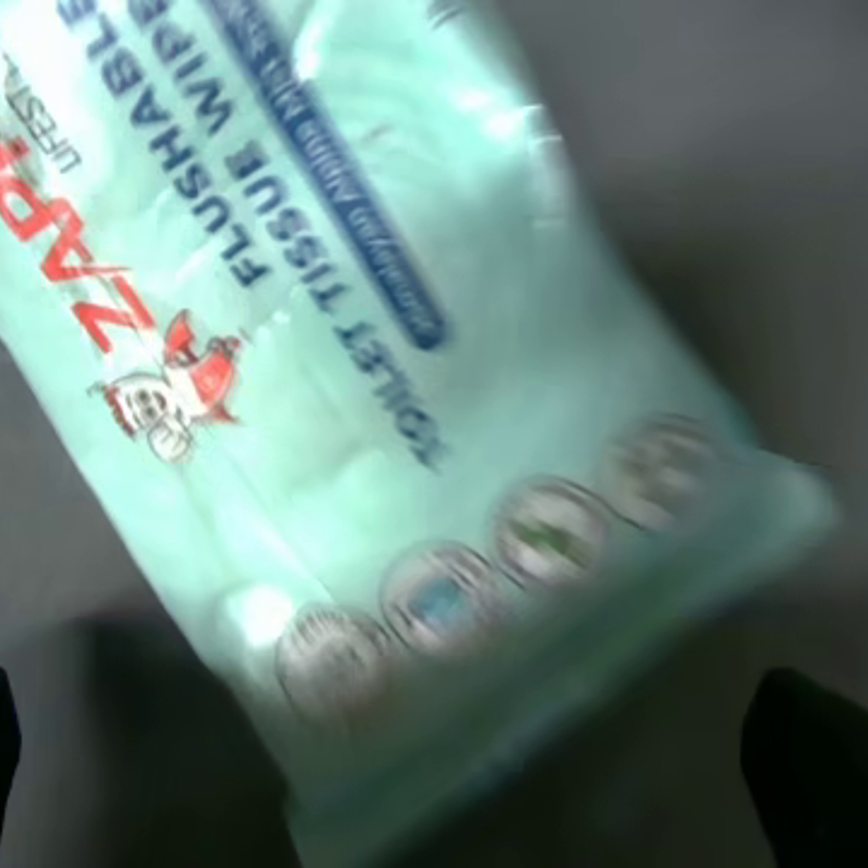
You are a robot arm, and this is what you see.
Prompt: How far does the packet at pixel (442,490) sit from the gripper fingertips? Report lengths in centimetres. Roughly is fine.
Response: 3

